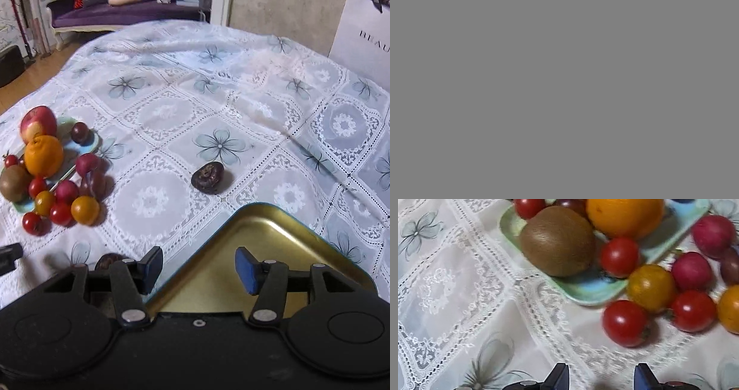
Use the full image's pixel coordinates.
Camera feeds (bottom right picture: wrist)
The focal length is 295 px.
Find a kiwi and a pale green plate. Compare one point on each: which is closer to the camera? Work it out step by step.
Kiwi: pixel (558, 240), depth ≈ 21.4 cm
Pale green plate: pixel (596, 292), depth ≈ 23.6 cm
Comparison: 21.4 < 23.6
Answer: kiwi
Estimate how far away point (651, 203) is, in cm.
22.1
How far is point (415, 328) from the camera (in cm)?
23.4
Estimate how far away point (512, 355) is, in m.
0.20
